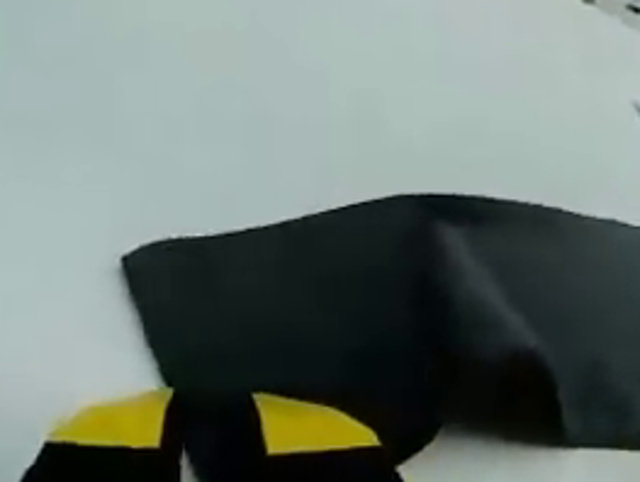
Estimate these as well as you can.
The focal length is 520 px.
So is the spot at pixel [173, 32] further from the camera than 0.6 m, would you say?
No.
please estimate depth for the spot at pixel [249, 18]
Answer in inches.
About 13.0 in.
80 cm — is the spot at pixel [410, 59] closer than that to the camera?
Yes.
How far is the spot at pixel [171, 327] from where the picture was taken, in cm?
About 14.4 cm.
